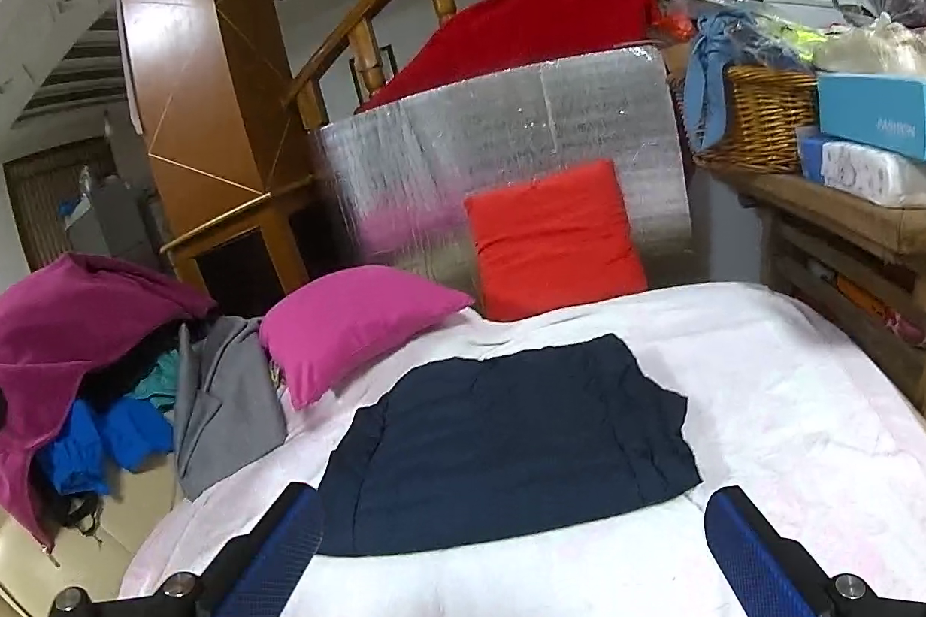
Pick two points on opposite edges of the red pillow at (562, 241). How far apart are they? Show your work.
Physical span: about 39.8 cm
Endpoints: (477, 265), (629, 223)
Span in the image = sqrt((629 - 477)^2 + (265 - 223)^2) = 158 px
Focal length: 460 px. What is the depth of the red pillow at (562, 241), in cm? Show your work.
Distance = focal length * physical span / span in the image = 460 * 39.8 / 158 = 115.9 cm
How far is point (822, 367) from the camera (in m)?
0.603
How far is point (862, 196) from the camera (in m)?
0.506
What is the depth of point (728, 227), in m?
1.204
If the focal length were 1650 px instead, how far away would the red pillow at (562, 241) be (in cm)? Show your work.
Distance = focal length * physical span / span in the image = 1650 * 39.8 / 158 = 415.6 cm
